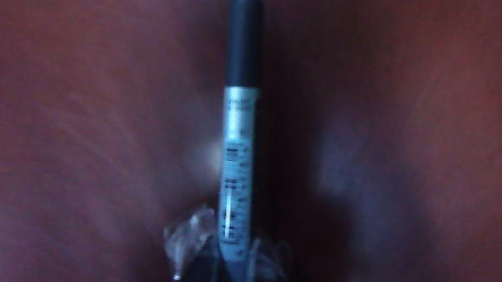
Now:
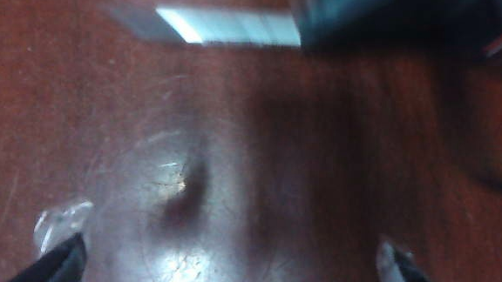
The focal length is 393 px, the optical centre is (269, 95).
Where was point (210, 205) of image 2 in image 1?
out of view
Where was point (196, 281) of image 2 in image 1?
out of view
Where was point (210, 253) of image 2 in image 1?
out of view
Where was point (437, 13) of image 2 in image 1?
moved
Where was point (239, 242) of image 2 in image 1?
out of view
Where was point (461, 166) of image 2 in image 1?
out of view
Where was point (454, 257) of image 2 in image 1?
out of view
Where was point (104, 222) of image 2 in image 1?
out of view
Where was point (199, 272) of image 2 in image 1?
out of view
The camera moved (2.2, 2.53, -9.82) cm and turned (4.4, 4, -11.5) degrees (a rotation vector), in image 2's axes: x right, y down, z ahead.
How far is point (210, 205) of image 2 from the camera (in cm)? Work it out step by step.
In image 1: out of view, so can't triangulate
Depth by eye ≈ 21.6 cm
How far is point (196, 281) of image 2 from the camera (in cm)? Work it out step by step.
In image 1: out of view, so can't triangulate
Depth by eye ≈ 21.0 cm
